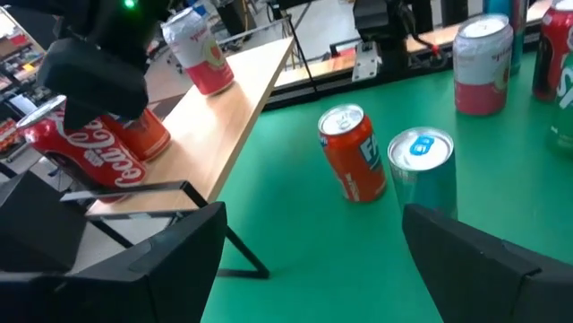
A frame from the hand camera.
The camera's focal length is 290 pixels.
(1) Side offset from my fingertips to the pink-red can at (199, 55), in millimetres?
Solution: 145 mm left.
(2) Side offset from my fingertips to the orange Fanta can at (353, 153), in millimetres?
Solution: 63 mm right.
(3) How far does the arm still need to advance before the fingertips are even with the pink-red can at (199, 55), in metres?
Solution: Something like 0.363 m.
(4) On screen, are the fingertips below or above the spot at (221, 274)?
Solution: In the image, the fingertips are above the spot at (221, 274).
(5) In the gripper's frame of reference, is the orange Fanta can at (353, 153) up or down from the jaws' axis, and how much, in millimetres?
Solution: Go 48 mm down.
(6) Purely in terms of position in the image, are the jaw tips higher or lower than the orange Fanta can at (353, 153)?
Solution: In the image, the jaw tips appear lower than the orange Fanta can at (353, 153).
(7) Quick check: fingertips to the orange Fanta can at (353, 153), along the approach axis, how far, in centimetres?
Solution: Approximately 22.2 cm.
